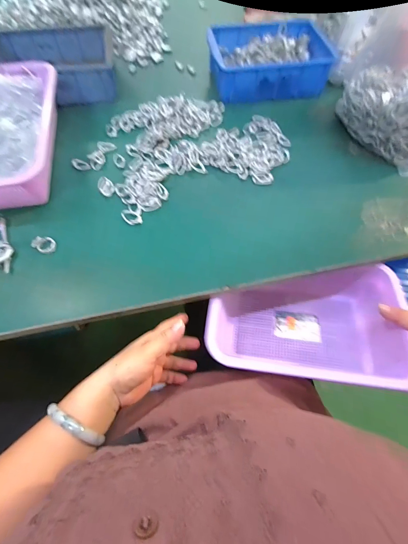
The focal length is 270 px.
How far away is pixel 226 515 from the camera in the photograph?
141 millimetres

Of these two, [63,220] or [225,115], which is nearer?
[63,220]

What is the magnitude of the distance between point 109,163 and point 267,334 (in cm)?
39.9

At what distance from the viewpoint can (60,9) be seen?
616mm

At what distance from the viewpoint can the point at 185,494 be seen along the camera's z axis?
15.3 centimetres

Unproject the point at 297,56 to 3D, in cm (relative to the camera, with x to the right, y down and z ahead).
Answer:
(20.0, -46.1, 57.7)

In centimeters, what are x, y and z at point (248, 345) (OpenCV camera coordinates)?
(7.0, 11.5, 41.9)

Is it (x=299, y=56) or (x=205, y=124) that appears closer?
(x=205, y=124)

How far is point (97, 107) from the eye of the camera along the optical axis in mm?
545

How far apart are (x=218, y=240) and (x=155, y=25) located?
0.623 meters

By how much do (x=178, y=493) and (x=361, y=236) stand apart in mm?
410

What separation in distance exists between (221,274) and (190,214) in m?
0.125

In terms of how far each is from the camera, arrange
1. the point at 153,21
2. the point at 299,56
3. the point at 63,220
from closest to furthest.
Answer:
the point at 63,220 < the point at 299,56 < the point at 153,21

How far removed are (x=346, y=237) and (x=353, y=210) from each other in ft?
0.161

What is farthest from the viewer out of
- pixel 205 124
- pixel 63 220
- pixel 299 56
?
pixel 299 56

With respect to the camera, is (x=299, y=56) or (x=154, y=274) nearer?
(x=154, y=274)

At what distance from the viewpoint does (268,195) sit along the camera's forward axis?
18.49 inches

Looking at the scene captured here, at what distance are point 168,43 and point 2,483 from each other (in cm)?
87.6

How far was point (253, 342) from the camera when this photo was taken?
1.382 feet

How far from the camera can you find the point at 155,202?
1.429 feet

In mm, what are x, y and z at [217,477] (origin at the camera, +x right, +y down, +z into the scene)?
(8, 121, 159)

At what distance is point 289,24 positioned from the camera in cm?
58.4

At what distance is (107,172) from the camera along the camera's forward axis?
469 mm
